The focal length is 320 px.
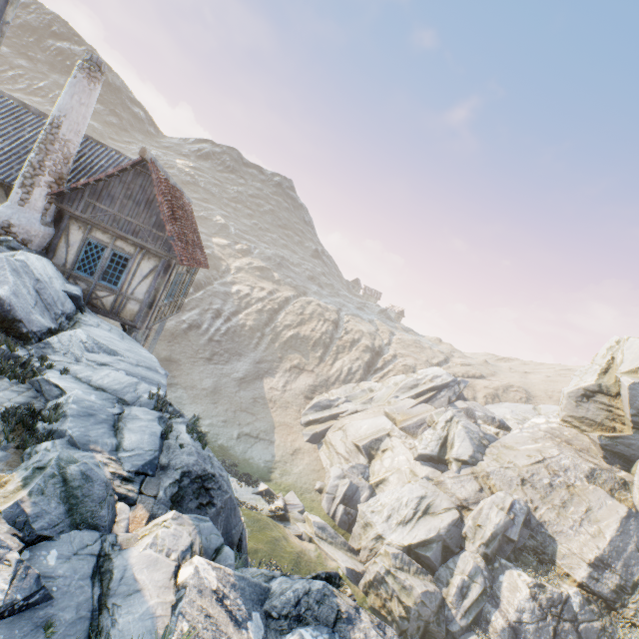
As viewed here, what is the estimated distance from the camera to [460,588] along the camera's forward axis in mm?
16516

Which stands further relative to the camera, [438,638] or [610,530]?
[610,530]

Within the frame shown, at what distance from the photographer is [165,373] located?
903cm

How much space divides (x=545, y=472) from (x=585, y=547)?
4774 mm

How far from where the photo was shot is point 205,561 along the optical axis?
3.89 metres

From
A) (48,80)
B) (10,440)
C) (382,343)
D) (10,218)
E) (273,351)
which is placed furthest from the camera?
(48,80)

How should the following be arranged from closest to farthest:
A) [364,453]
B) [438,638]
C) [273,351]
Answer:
[438,638]
[364,453]
[273,351]

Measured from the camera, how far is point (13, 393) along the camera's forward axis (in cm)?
579

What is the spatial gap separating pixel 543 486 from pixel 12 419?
2625 cm

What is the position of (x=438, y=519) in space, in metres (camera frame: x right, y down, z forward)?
(7.36, 12.36, 19.72)

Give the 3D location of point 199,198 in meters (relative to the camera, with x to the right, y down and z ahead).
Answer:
(-29.09, -29.33, 77.25)

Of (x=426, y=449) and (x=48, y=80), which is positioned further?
(x=48, y=80)

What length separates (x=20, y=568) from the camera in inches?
110

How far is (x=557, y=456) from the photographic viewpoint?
21797 millimetres

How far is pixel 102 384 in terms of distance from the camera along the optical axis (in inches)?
273

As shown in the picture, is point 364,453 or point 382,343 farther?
point 382,343

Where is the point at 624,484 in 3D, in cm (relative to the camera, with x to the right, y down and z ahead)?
(1841, 997, 1928)

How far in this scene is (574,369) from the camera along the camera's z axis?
201ft

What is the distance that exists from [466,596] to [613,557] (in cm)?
771

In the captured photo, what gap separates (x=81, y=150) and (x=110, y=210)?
13.0 feet

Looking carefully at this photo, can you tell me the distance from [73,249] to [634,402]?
31.2 meters

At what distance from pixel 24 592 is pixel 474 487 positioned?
24.7m

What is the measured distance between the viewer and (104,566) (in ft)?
11.6
